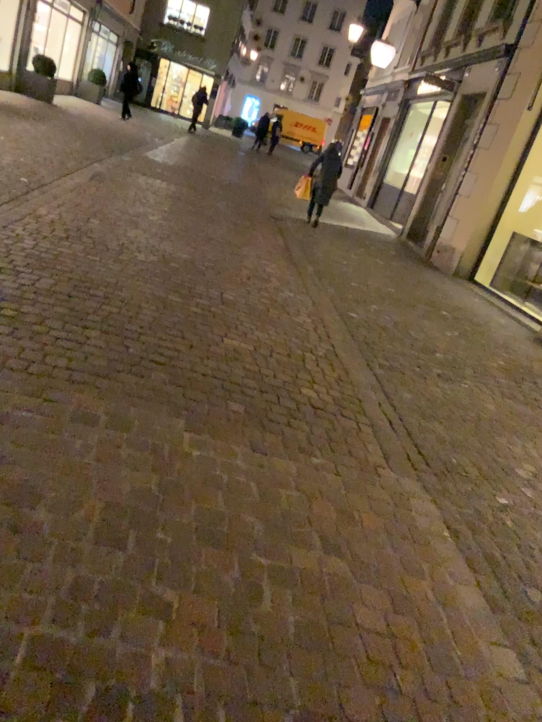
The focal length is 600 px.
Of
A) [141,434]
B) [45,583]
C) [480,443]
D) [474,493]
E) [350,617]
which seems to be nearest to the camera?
[45,583]

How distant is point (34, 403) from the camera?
7.86ft

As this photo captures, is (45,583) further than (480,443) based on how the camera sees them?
No

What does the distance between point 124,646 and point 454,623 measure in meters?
1.14

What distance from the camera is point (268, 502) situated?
2.32 metres

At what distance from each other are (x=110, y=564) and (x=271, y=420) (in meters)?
1.37

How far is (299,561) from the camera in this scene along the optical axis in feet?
6.74

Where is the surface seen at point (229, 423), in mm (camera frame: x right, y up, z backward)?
(-193, -326, -2814)

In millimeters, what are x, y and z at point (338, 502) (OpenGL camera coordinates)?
(284, -618, -2502)

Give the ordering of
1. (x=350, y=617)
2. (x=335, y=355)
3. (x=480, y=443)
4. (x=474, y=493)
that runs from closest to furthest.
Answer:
1. (x=350, y=617)
2. (x=474, y=493)
3. (x=480, y=443)
4. (x=335, y=355)

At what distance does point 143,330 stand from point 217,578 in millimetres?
1929

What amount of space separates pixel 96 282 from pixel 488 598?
2.96 metres

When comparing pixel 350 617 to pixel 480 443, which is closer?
pixel 350 617

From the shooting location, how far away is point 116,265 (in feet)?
14.6

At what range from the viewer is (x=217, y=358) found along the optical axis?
11.5 feet

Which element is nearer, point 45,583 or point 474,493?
point 45,583

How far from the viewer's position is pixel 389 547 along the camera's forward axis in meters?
2.33

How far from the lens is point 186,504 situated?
6.97 ft

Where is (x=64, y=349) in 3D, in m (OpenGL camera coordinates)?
(-1.00, 0.02, -2.93)

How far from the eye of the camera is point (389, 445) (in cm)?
323

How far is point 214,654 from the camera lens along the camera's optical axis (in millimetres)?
1584

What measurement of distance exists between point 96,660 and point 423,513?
1637 mm

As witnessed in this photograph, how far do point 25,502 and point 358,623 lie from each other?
1101mm
